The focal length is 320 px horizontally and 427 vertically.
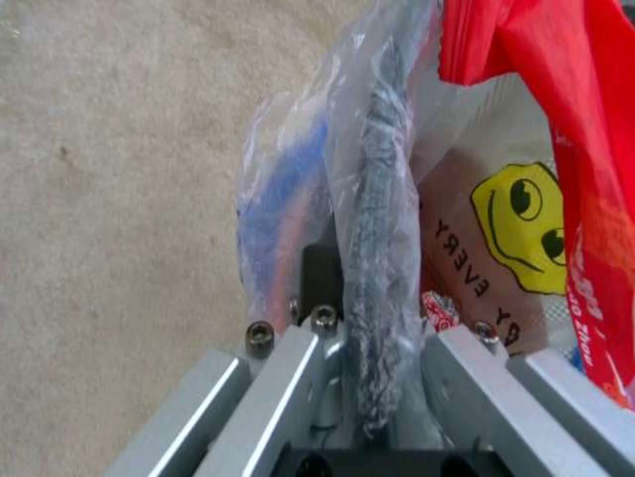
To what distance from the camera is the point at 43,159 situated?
412mm

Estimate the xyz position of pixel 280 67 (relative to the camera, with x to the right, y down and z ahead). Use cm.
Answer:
(-6.9, -23.2, 59.0)

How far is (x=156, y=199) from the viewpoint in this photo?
44.8 cm

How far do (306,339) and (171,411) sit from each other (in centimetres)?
3.5

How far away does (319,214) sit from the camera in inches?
5.18

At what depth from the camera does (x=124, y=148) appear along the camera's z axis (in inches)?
17.78

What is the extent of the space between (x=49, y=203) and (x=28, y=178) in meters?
0.035

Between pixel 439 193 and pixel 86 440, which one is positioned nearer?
pixel 439 193

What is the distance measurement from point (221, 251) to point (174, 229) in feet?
0.214

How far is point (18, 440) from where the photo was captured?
33.3 cm

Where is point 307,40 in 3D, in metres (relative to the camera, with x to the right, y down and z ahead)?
(-0.022, -0.288, 0.634)

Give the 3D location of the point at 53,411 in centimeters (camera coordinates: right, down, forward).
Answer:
(-28.5, 14.0, 34.8)

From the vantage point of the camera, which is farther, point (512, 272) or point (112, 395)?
point (112, 395)

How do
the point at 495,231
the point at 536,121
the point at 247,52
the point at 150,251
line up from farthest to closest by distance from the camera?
the point at 247,52 > the point at 150,251 > the point at 495,231 > the point at 536,121

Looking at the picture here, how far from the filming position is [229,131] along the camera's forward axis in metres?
0.517

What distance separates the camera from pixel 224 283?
17.68 inches

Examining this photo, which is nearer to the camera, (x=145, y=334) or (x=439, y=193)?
(x=439, y=193)

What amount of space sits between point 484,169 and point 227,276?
1.134ft

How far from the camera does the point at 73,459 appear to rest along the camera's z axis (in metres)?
0.343

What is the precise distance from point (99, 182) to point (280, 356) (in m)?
0.449

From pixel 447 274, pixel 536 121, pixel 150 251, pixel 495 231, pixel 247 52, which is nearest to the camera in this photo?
pixel 536 121

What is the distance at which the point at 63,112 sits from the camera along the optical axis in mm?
436

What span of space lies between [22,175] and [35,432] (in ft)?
0.753
